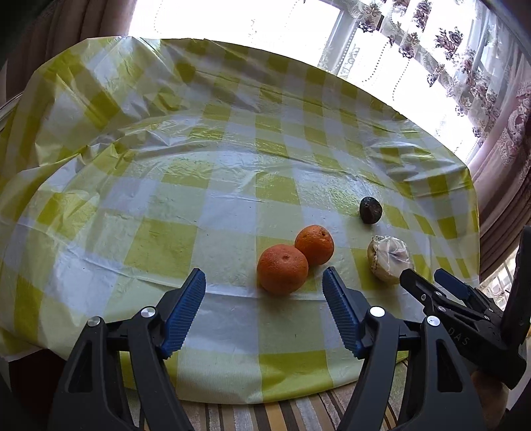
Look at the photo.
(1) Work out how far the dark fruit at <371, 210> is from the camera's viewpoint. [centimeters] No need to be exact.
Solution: 26 cm
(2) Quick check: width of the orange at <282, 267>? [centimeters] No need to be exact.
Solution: 4 cm
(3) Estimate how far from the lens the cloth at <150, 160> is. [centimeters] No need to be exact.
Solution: 23 cm
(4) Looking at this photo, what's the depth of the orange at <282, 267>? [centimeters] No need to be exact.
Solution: 15 cm
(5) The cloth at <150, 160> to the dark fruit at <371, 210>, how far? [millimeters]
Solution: 307 mm
